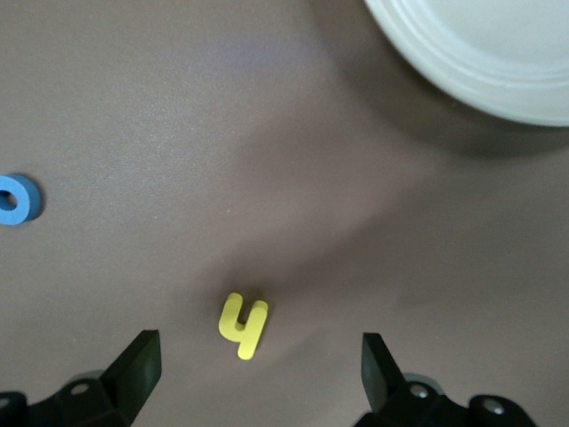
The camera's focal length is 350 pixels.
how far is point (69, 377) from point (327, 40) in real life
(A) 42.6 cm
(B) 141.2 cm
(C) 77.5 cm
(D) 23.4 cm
(D)
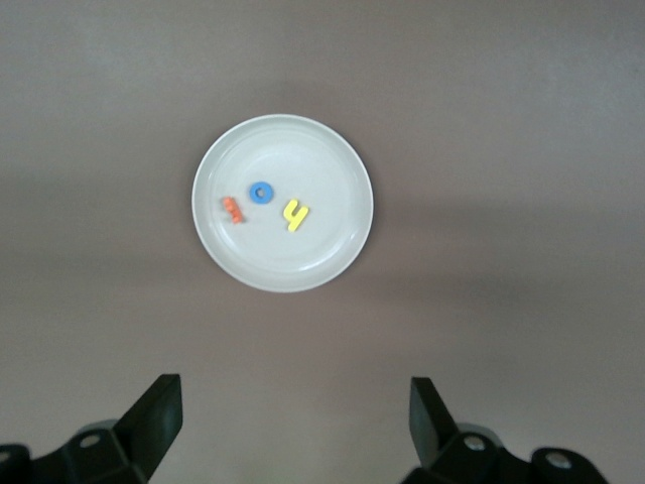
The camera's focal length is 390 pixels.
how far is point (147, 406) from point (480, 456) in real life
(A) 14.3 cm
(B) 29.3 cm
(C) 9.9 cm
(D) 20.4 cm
(C)
